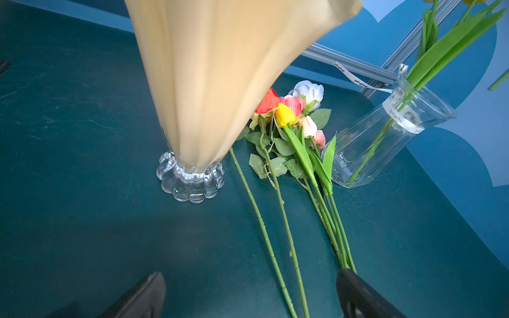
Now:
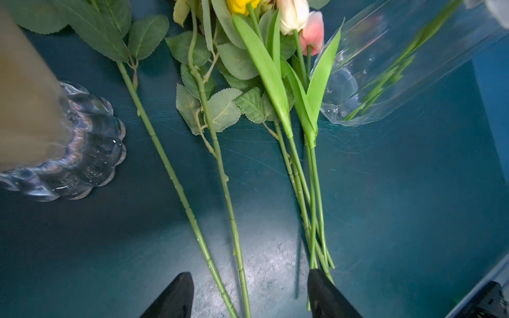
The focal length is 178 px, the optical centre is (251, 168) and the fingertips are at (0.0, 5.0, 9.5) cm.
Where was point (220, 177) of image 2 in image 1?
[279, 200]
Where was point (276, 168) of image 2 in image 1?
[308, 207]
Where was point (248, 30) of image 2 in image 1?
[291, 132]
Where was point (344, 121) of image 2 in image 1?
[346, 183]
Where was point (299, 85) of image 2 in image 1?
[317, 159]
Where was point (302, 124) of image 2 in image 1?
[321, 181]
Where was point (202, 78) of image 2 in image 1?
[267, 150]
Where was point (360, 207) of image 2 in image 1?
[373, 245]
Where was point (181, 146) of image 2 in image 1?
[252, 185]
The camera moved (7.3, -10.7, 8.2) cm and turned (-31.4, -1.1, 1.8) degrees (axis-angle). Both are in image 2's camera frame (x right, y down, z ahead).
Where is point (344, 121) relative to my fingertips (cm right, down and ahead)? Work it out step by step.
Match in image 1: (346, 183)
Lens distortion: small, but non-square pixels can throw off triangulation
Estimated depth ≈ 22.2 cm
Right of the camera ≈ 11.6 cm
Down from the camera ≈ -5.5 cm
From the fingertips = (right, down, depth) − fingertips = (11.6, -5.5, 22.2) − (0.0, 5.0, 9.5) = (11.6, -10.5, 12.7) cm
Between the fingers? no
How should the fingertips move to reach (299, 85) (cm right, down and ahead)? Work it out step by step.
Match in image 1: (317, 159)
Lens distortion: small, but non-square pixels can throw off triangulation
Estimated depth ≈ 18.0 cm
Right of the camera ≈ 4.9 cm
Down from the camera ≈ -7.9 cm
From the fingertips = (right, down, depth) − fingertips = (4.9, -7.9, 18.0) − (0.0, 5.0, 9.5) = (4.9, -12.9, 8.5) cm
Between the fingers? no
